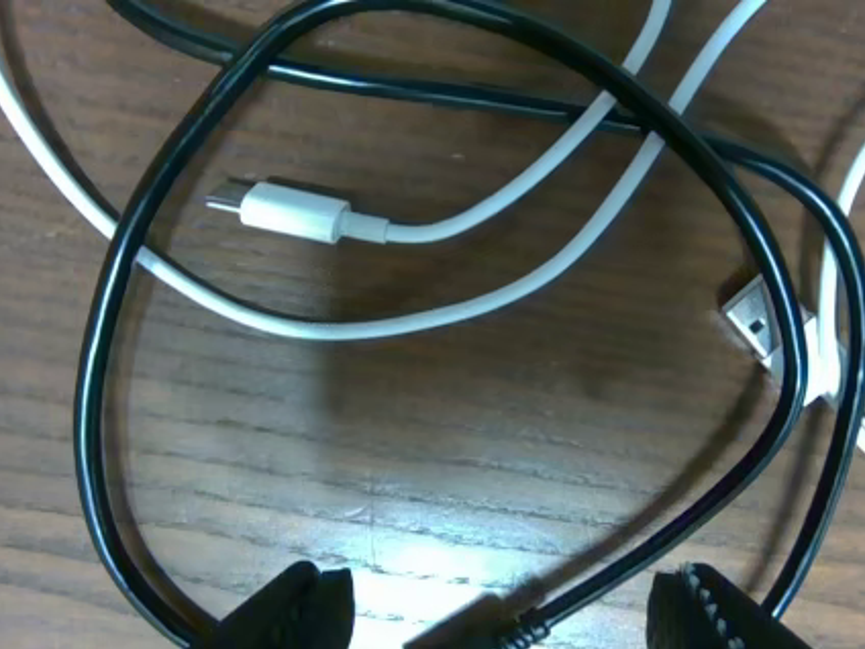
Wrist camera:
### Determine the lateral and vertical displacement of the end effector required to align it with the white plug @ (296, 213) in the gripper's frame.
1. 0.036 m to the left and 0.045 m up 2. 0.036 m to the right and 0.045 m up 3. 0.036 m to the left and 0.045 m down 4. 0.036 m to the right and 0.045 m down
1

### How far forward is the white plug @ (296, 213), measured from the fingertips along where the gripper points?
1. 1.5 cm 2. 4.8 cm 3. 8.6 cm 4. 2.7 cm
2

